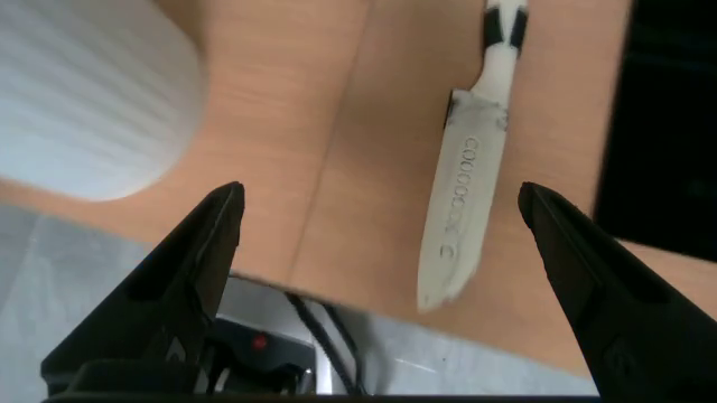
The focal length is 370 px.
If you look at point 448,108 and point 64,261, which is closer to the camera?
point 448,108

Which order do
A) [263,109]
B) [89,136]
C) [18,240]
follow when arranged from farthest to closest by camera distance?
[18,240] → [263,109] → [89,136]

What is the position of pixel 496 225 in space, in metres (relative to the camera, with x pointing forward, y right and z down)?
(0.262, 0.102, 0.018)

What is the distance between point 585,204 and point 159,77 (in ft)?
1.029

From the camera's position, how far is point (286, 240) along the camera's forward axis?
0.277 metres

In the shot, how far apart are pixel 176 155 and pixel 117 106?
0.068 metres

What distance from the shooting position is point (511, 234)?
0.260 metres

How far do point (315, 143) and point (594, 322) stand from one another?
232 mm

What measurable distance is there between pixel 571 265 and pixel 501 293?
167 mm

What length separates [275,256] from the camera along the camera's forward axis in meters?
0.276

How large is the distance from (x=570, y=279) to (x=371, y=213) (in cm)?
18.2

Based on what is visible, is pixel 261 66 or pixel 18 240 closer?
pixel 261 66

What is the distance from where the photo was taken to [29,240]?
1.175m

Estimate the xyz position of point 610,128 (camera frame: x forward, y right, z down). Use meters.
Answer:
(0.266, 0.187, -0.054)

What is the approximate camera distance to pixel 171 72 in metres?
0.266

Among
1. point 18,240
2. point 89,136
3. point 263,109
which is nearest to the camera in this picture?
point 89,136

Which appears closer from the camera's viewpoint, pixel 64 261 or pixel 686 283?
pixel 686 283

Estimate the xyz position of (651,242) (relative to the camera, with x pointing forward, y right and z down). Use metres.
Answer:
(0.249, 0.204, 0.029)

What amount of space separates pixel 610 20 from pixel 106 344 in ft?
1.205

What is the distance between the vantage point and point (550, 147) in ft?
0.884

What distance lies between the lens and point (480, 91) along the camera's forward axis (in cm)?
27.1

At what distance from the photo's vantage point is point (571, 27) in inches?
11.27

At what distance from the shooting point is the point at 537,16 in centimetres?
29.1
